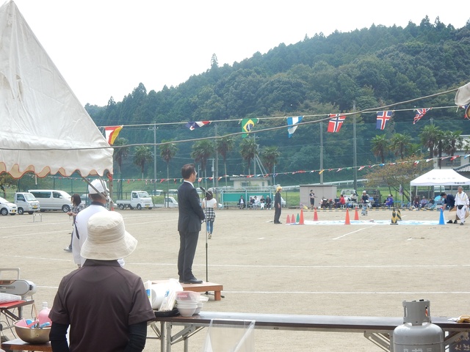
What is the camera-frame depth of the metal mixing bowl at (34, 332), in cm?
505.1
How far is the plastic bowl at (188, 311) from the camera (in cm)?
527.0
